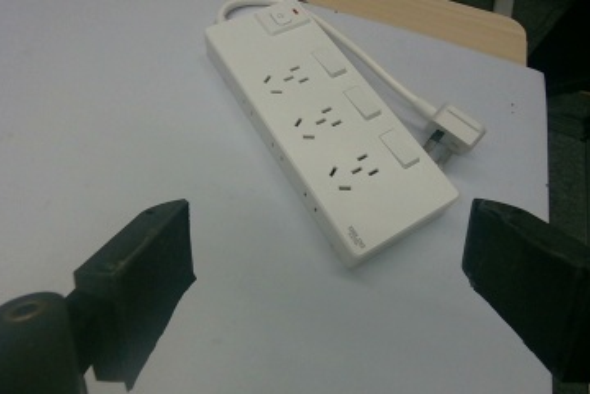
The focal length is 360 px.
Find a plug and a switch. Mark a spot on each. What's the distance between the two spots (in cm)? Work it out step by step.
Plug: pixel (453, 127), depth ≈ 24.4 cm
Switch: pixel (400, 145), depth ≈ 24.0 cm
Difference across the image ≈ 4.0 cm
Depth difference = 24.4 - 24.0 = 0.4 cm
Distance = sqrt(difference across the image^2 + depth difference^2) = sqrt(4.0^2 + 0.4^2) = 4.0 cm
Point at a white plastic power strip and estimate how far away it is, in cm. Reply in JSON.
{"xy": [372, 187], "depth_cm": 22.7}
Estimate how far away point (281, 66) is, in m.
0.266
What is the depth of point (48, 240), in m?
0.223
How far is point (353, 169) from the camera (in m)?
0.232
